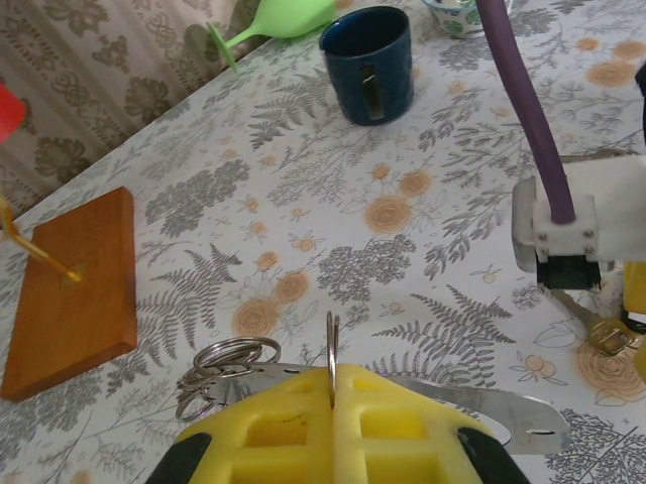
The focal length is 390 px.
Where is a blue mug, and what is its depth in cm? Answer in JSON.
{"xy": [364, 45], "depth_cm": 42.1}
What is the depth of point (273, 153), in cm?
44.6
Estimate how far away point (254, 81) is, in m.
0.549
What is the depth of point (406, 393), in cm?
7.5
